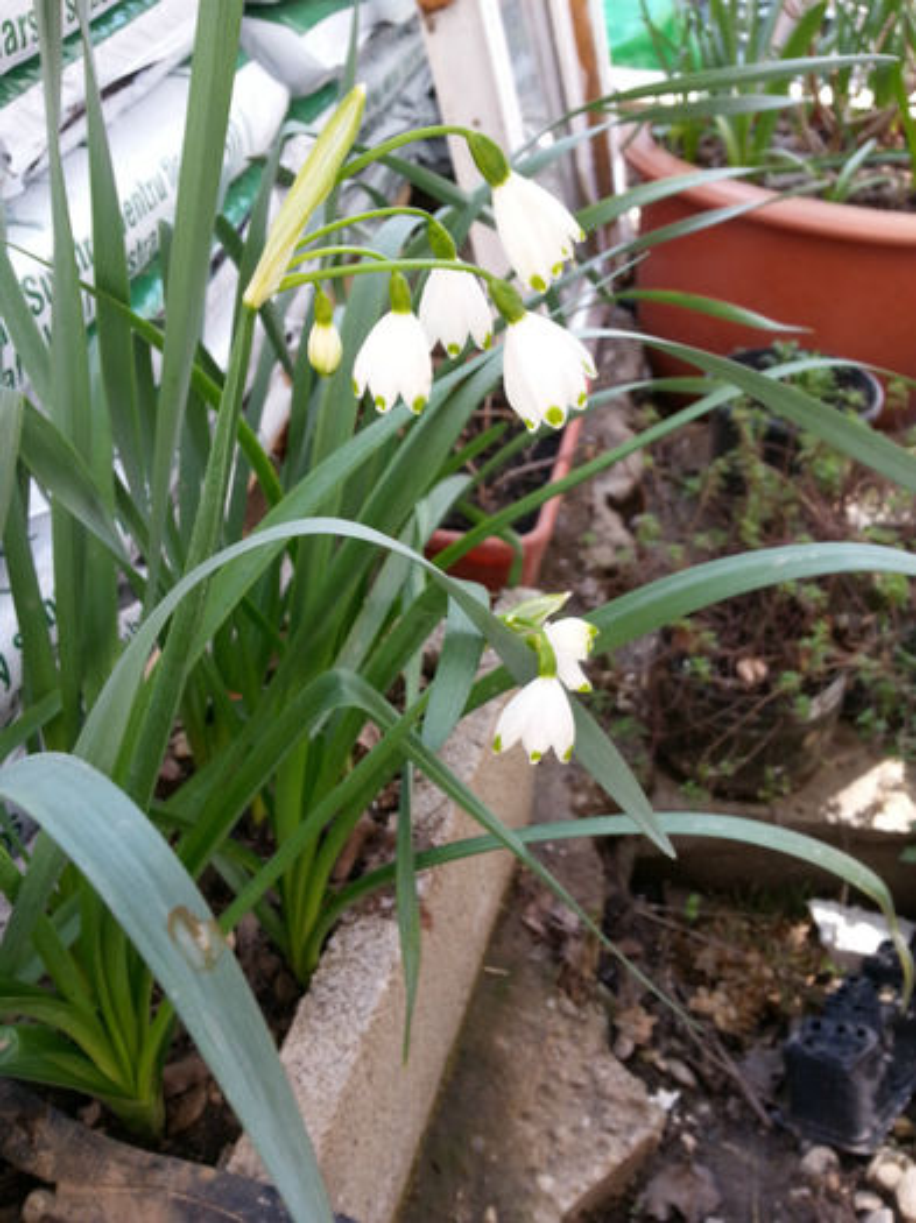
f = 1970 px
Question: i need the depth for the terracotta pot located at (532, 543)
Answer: 100.4 centimetres.

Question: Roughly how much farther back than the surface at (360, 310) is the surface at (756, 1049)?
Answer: 22.2 centimetres.

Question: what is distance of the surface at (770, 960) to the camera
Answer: 95.7 centimetres.

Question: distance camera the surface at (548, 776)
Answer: 98.4 centimetres.

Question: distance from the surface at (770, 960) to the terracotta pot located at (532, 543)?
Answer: 23.8 centimetres.

